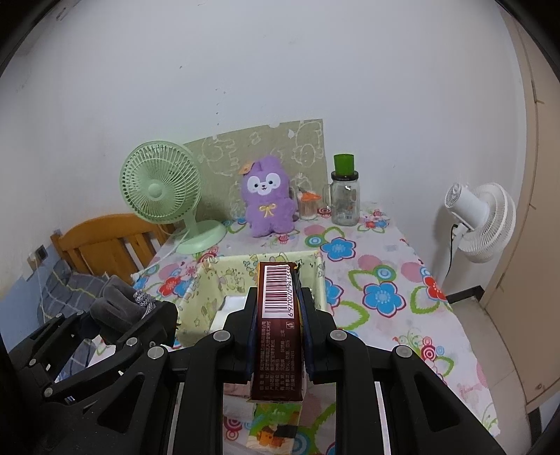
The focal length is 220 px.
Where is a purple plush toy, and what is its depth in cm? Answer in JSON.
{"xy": [265, 188], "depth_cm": 55.7}
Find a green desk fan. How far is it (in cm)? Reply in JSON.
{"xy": [160, 176], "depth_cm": 41.5}
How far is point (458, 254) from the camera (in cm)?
78.6
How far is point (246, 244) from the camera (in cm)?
56.9
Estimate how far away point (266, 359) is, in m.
0.082
